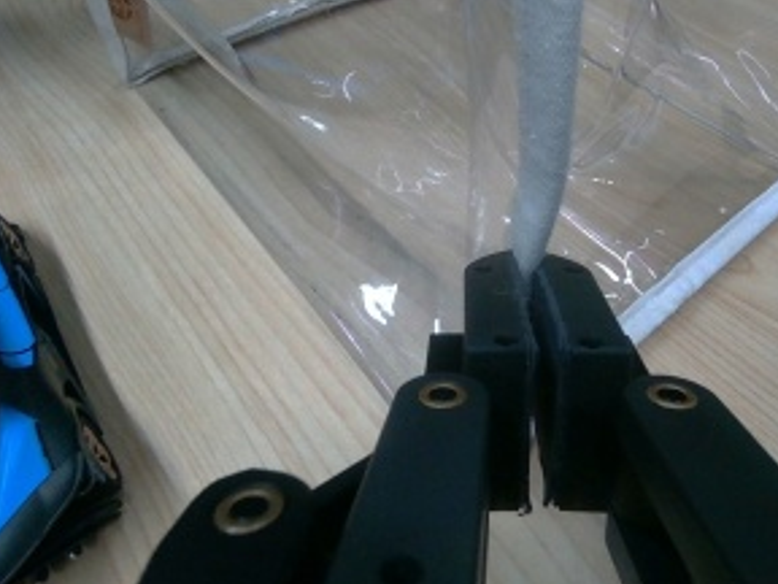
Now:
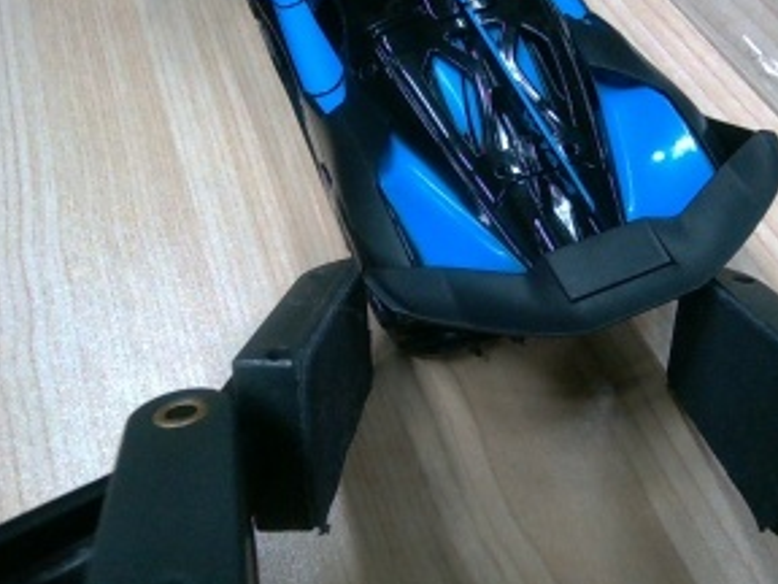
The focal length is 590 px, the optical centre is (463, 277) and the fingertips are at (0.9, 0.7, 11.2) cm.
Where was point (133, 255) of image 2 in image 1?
out of view
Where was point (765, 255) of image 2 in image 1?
[256, 407]
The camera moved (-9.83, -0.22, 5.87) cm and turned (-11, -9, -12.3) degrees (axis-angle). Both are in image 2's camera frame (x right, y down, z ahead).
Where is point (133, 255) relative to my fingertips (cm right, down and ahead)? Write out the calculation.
Same point in image 1: out of view, so can't triangulate
Depth by eye ≈ 11.8 cm
Right of the camera = (x - centre x) × depth / focal length = (133 - 463) × 11.8 / 590 = -6.6 cm
Down from the camera = (y - centre y) × depth / focal length = (255 - 277) × 11.8 / 590 = -0.4 cm
From the fingertips = (right, down, depth) - fingertips = (-6.6, -0.4, 11.8) - (0.9, 0.7, 11.2) = (-7.5, -1.1, 0.6) cm
Is that point where the fingertips would close? no
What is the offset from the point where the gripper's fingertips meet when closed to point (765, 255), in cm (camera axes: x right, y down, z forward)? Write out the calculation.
Same point in image 1: (256, 407)
Lens distortion: small
Corrected for the turn = (256, 407) rotated by (11, 9, 12.3) degrees = (348, 255)
Parallax in x = 348 - 765 = -417 px
Pixels from centre = 348 - 463 = -115 px
Depth = (focal length × move right - pixels from centre × move ahead) / parallax = (590 × (-9.83) - (-115) × 5.87) / (-417) = (-5799.7 - (-675.05)) / (-417) = -5124.65 / (-417) = 12.3 cm
Right of the camera = (x - centre x) × depth / focal length = (765 - 463) × 12.3 / 590 = 6.3 cm
Down from the camera = (y - centre y) × depth / focal length = (255 - 277) × 12.3 / 590 = -0.5 cm
From the fingertips = (right, down, depth) - fingertips = (6.3, -0.5, 12.3) - (0.9, 0.7, 11.2) = (5.4, -1.2, 1.1) cm
Is that point where the fingertips would close? no
